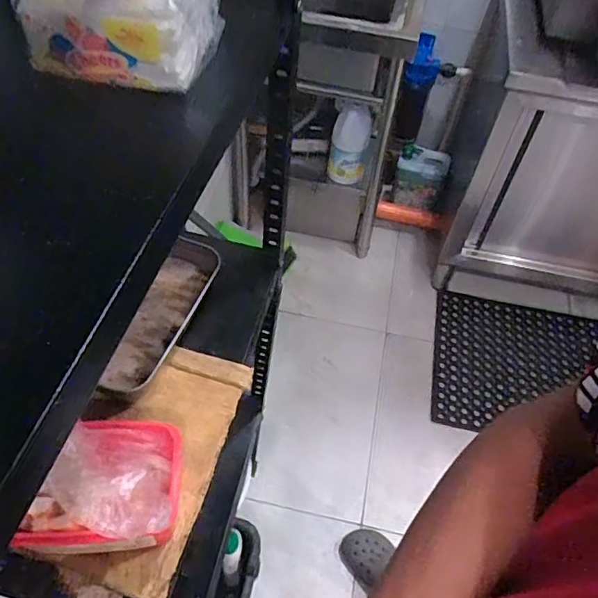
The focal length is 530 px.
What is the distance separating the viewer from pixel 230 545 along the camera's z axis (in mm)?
1028

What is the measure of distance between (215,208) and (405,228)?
681mm

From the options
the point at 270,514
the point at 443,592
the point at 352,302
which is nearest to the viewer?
the point at 443,592

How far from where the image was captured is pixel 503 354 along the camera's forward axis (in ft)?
5.366

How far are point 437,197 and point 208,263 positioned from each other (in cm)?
138.8

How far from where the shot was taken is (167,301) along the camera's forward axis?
2.204 feet

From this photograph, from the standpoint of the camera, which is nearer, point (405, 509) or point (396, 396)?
point (405, 509)

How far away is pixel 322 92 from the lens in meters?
1.453

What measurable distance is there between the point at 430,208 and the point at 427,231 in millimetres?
90

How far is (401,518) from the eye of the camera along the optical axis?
1.306 m

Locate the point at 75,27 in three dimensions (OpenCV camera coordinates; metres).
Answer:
(-0.140, -0.170, 0.335)

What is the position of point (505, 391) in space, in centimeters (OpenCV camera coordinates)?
(60.1, 26.8, 155.1)

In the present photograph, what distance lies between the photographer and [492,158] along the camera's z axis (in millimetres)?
1441

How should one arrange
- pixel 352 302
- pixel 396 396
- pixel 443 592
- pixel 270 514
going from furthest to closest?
pixel 352 302 > pixel 396 396 > pixel 270 514 > pixel 443 592

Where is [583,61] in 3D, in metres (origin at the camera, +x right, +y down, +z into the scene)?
(0.551, -0.461, 1.036)

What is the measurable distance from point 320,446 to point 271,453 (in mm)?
140

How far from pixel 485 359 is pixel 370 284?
0.433 meters

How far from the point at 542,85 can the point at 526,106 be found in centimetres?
9.5

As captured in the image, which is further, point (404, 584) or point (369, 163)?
point (369, 163)

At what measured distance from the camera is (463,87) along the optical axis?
167.7 cm

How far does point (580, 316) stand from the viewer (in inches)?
67.76

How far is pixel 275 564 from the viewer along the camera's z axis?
122.0cm

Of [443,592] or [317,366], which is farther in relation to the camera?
[317,366]
